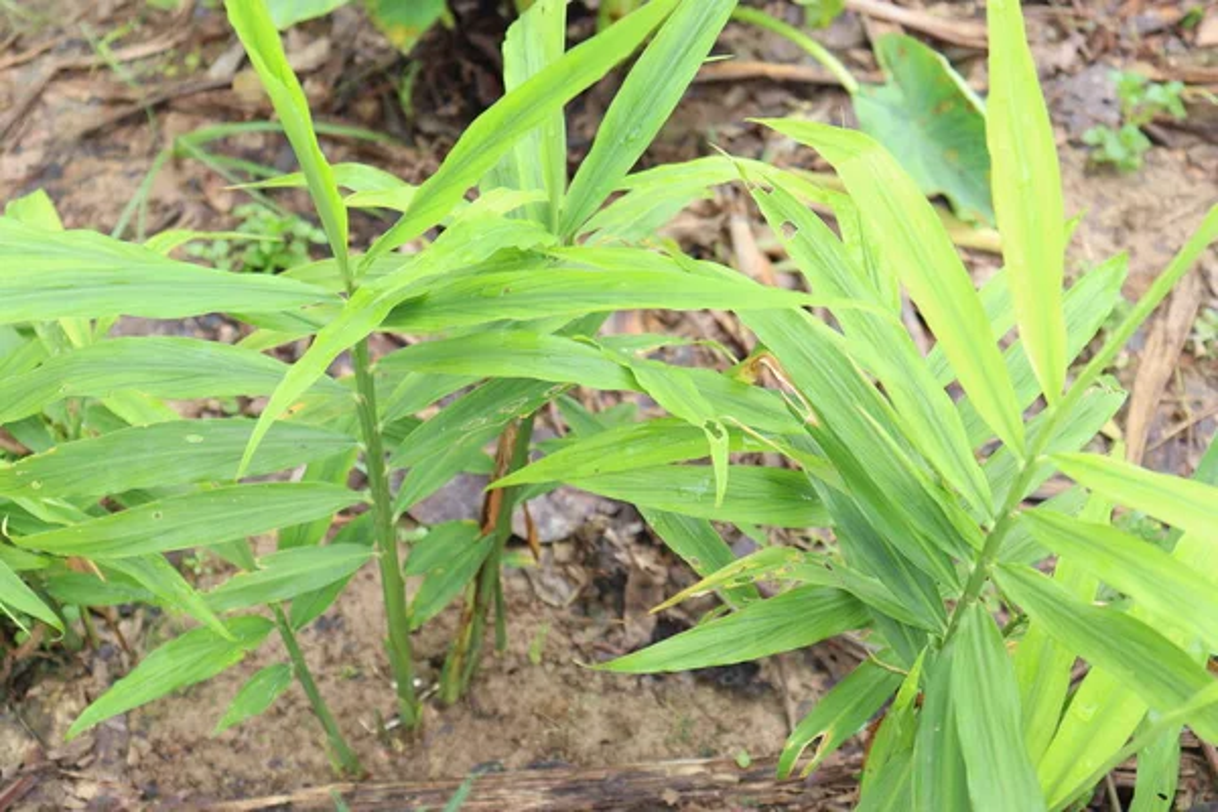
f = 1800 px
Input: How broad is the dry stick on ground at (1160, 362), in centimetres? Leave out the unit.
Output: 2.1
Input: How wide should I open the fingers to get around the plant stem at (388, 543), in centimetres? Leave out the unit.
Output: 1.0
Input: As seen in the photo, which lies farther from the camera: the clump of plants at (1133, 120) or the plant stem at (388, 543)?
Output: clump of plants
Input: Longest side of the broad green leaf at (579, 295) — how long, in centimetres? Leave out the unit.
Output: 17.4
Input: Which has the larger depth value, the broad green leaf at (579, 295) or the dry stick on ground at (1160, 362)?
Output: dry stick on ground
